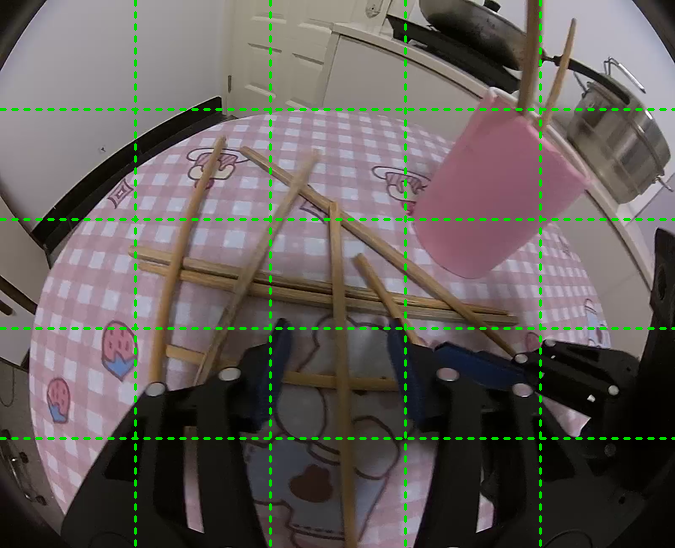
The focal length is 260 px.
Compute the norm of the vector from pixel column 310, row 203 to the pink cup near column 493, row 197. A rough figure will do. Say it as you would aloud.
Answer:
Eleven centimetres
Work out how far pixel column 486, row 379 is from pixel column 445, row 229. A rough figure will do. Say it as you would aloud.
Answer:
Nine centimetres
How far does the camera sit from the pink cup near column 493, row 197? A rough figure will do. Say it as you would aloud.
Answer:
Twelve centimetres
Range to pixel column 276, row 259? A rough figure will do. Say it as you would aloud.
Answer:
Fourteen centimetres
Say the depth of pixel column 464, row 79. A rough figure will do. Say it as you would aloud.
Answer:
Thirty centimetres
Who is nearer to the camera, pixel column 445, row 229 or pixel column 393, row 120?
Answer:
Pixel column 445, row 229
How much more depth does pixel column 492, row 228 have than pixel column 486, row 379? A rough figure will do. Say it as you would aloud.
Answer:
Two centimetres
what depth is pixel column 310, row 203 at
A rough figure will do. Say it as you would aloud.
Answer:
Seventeen centimetres
